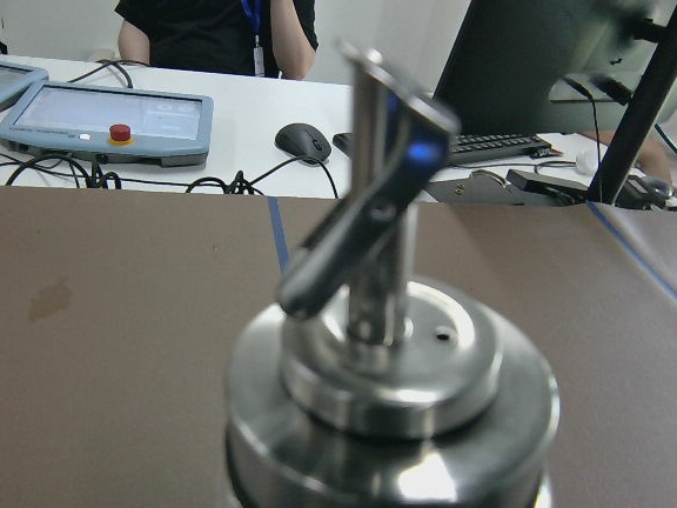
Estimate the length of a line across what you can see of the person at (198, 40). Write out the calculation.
Actual size ~ 56.6 cm
Endpoints: (118, 40), (317, 40)
Apparent size = 317 - 118 = 199 px
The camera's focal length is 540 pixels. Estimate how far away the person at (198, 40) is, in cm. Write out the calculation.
Distance from the camera = focal length * actual size / apparent size = 540 * 56.6 / 199 = 153.6 cm
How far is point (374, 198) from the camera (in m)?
0.131
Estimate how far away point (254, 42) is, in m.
1.512
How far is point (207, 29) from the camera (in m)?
1.483
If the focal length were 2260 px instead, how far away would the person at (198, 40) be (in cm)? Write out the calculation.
Distance from the camera = focal length * actual size / apparent size = 2260 * 56.6 / 199 = 642.8 cm
